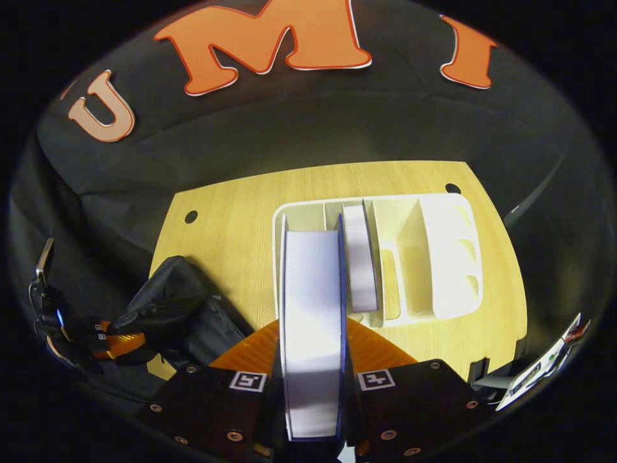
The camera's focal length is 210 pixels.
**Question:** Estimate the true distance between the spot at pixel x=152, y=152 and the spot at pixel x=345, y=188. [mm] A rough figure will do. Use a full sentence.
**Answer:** A straight line from the spot at pixel x=152, y=152 to the spot at pixel x=345, y=188 would be 588 mm long.

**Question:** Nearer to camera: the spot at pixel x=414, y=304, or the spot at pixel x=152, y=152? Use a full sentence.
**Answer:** Of the spot at pixel x=414, y=304 and the spot at pixel x=152, y=152, nearest the camera position is the spot at pixel x=414, y=304.

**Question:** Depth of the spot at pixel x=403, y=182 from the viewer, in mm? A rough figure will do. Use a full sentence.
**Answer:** The distance from the camera to the spot at pixel x=403, y=182 is 531 mm.

